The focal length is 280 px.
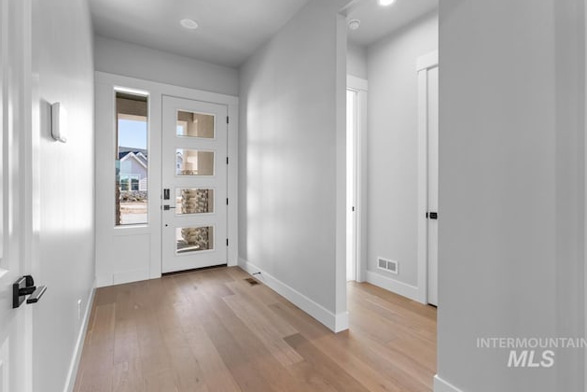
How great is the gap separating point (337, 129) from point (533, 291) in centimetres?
166

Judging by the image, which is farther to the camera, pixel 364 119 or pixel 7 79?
pixel 364 119

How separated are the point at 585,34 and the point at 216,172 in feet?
12.5

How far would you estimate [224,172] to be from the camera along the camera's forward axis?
4216 mm

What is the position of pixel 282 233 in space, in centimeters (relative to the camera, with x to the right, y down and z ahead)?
(-13, 42, 316)

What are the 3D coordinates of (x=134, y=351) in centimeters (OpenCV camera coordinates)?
(-116, 114, 207)

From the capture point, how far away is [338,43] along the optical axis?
2350mm

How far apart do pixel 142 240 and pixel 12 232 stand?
310cm

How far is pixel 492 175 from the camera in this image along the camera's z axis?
1365 mm

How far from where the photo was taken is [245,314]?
2667 mm

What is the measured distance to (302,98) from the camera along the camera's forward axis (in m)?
2.80

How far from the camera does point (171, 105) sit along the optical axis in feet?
12.4

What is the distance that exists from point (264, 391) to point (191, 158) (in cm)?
315

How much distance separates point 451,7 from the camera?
1.50 m

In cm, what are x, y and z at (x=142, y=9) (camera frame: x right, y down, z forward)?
(-156, -192, 289)

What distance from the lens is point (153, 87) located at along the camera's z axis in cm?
364

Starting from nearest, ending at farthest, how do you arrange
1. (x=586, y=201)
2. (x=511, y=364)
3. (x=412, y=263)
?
(x=586, y=201) → (x=511, y=364) → (x=412, y=263)

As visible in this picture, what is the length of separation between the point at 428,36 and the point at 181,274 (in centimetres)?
410

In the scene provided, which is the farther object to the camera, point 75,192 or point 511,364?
point 75,192

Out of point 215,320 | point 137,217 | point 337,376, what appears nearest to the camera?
point 337,376

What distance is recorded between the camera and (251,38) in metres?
3.45

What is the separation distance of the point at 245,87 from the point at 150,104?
50.8 inches
